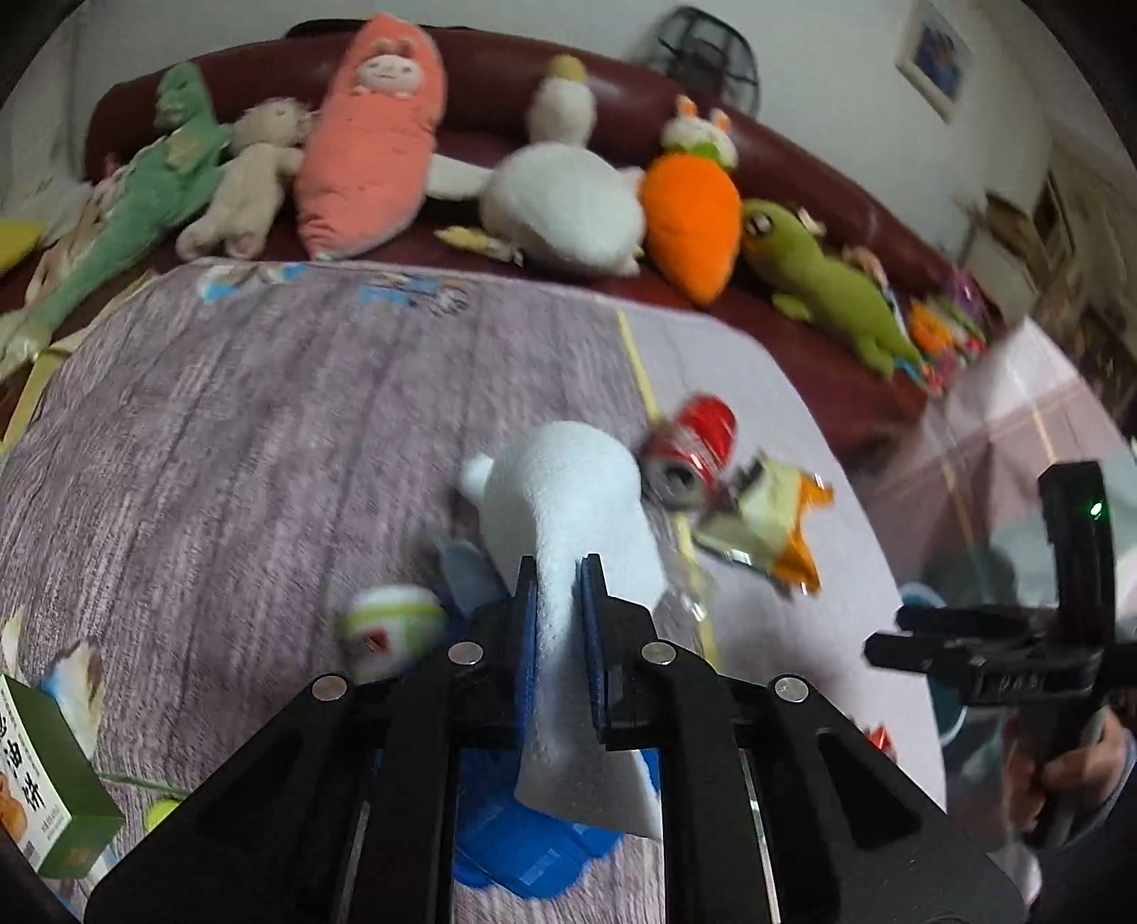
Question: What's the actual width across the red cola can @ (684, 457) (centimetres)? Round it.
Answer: 6 cm

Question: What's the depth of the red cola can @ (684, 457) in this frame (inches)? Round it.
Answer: 12 in

